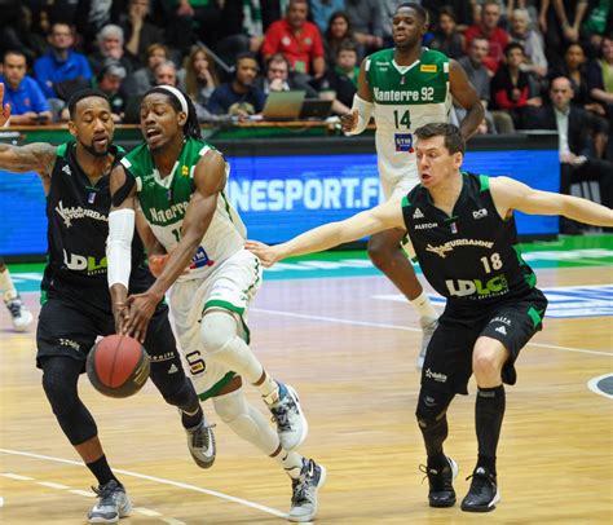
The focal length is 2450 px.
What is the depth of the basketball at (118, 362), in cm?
1043.3
